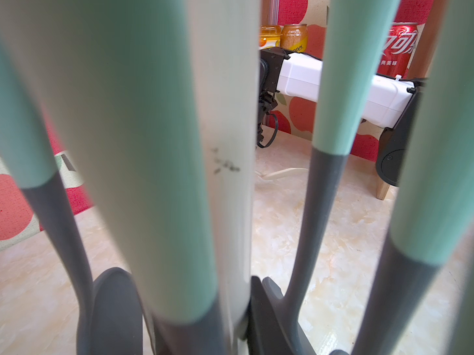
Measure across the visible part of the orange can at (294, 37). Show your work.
True size ≈ 6.0 cm
Opposite edges: (281, 37), (307, 38)
Size in pixels = √((307 - 281)² + (38 - 37)²) = 26 px
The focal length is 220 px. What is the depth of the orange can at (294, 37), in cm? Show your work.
Distance = focal length · true size / size in pixels = 220 · 6.0 / 26 = 50.8 cm
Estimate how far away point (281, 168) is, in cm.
61.8
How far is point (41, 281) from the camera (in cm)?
36.0
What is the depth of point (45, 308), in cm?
32.5
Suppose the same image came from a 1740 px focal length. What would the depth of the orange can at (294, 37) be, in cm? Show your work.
Distance = focal length · true size / size in pixels = 1740 · 6.0 / 26 = 401.5 cm
